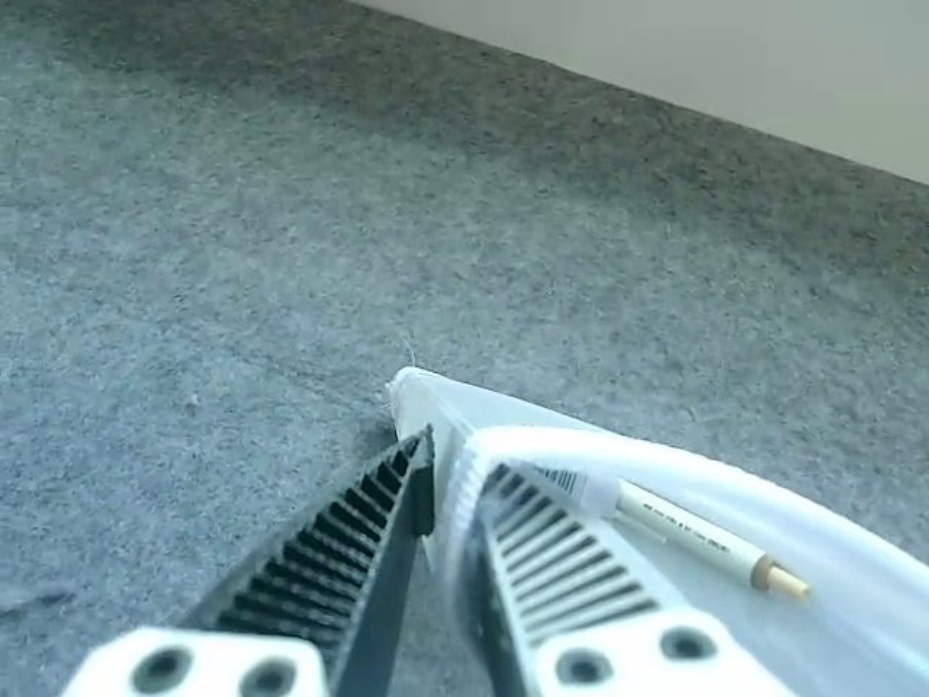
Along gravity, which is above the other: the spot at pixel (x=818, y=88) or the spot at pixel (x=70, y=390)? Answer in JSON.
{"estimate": "spot at pixel (x=818, y=88)"}
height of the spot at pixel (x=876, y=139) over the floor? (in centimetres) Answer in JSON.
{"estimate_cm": 1.8}
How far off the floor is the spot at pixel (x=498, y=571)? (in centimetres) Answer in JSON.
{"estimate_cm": 19.1}
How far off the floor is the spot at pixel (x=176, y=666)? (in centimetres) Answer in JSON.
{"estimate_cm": 20.4}
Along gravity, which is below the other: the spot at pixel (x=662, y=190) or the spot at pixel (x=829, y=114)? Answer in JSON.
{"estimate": "spot at pixel (x=662, y=190)"}
